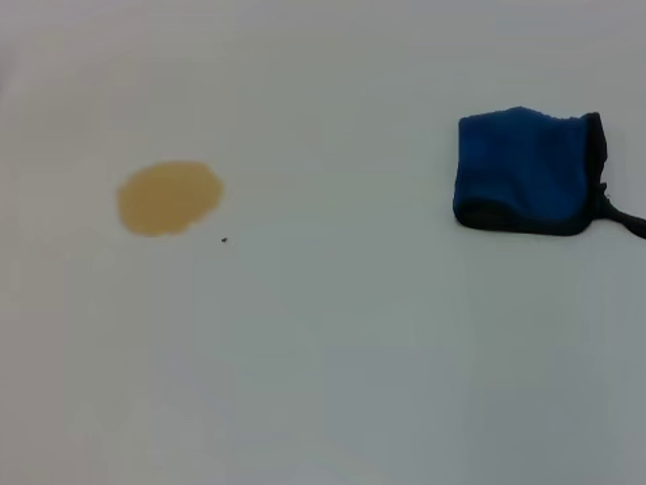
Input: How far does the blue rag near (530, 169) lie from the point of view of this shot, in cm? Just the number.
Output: 61.4
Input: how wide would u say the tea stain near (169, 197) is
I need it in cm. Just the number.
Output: 7.7
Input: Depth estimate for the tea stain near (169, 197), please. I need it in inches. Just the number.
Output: 24.4
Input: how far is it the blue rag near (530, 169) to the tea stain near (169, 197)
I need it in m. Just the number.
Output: 0.271
